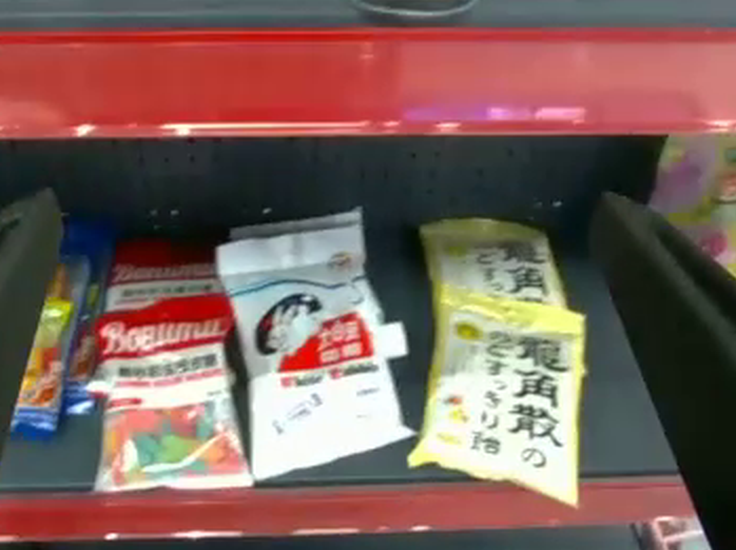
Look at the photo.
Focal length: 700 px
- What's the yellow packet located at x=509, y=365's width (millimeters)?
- 128 mm
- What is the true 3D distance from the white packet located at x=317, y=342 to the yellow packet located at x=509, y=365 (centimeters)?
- 17.5 cm
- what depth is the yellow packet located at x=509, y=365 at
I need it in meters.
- 0.627 m
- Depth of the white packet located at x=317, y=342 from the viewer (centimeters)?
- 62.1 cm
